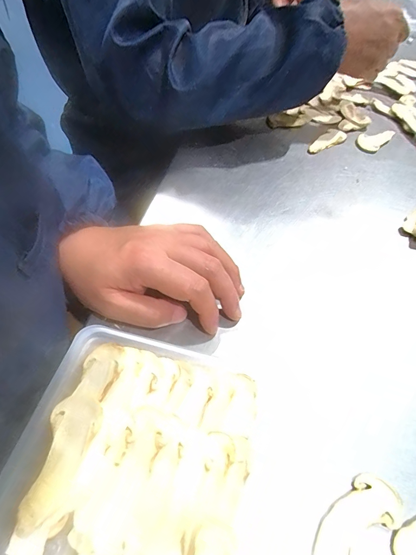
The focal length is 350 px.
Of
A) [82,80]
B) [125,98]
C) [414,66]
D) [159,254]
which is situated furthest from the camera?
[414,66]

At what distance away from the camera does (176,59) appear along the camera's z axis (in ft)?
1.126

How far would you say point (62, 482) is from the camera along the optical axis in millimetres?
202

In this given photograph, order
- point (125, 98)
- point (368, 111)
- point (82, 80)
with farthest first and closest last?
point (368, 111) > point (82, 80) > point (125, 98)

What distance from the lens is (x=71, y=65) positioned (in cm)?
45.7

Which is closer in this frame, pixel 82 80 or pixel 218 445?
pixel 218 445

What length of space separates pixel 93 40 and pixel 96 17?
2.0 centimetres

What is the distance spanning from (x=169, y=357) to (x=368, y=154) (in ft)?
1.231

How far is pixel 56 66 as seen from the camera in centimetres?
48.7

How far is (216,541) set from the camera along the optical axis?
183 mm

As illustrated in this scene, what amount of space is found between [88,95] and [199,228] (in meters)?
0.290

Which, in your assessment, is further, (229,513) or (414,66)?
(414,66)

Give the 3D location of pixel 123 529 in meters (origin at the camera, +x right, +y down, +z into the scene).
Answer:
(-0.047, 0.142, 0.195)

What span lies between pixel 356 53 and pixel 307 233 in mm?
254

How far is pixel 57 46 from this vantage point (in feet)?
1.480

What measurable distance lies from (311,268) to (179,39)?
268 mm

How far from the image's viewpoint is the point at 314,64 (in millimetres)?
453

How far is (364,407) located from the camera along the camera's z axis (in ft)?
1.497

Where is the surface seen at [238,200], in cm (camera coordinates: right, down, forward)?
(3.3, -8.5, 38.0)

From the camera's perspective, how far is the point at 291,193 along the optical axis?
1.269 ft

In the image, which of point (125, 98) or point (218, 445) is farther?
point (125, 98)

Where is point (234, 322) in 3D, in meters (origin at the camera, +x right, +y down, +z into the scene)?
(0.022, 0.038, 0.290)
